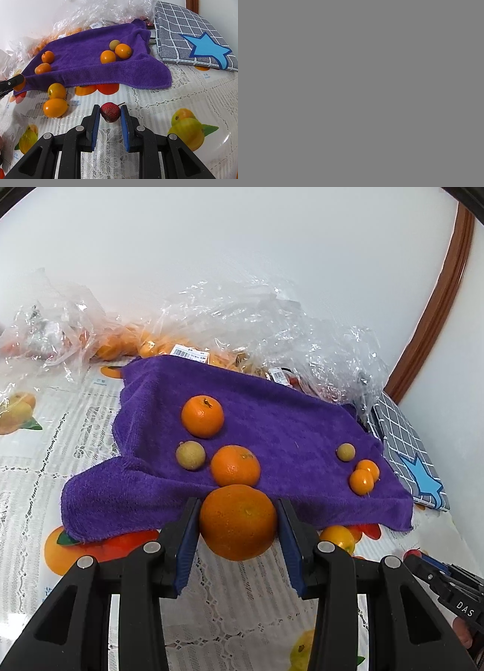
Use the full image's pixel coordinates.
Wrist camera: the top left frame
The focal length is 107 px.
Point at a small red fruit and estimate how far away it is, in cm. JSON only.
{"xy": [110, 112], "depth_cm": 11.3}
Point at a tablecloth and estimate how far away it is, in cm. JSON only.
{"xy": [160, 101], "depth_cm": 13.9}
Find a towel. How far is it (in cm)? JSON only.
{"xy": [91, 60], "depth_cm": 24.7}
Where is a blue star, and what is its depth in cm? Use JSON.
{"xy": [195, 39], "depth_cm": 19.9}
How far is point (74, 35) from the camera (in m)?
0.339
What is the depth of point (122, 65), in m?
0.158
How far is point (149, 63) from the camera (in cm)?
14.9
